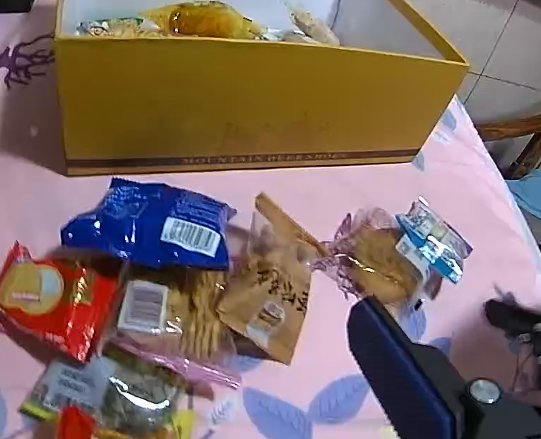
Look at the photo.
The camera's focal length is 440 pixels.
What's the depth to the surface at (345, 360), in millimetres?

279 millimetres

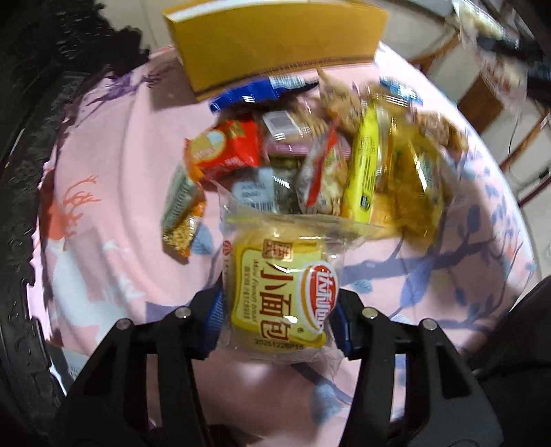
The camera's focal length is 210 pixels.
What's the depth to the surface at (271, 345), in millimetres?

78 millimetres

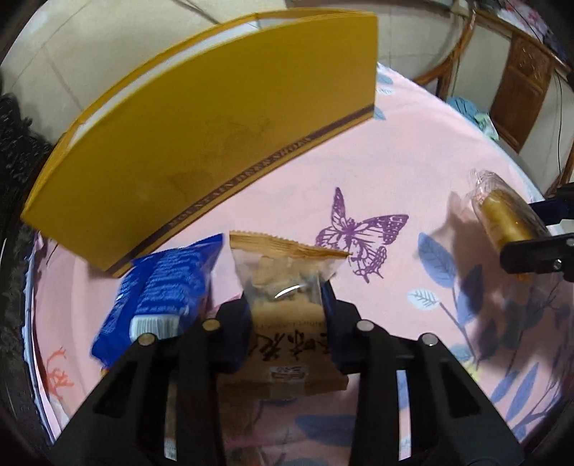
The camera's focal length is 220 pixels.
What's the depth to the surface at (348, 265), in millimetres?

140 millimetres

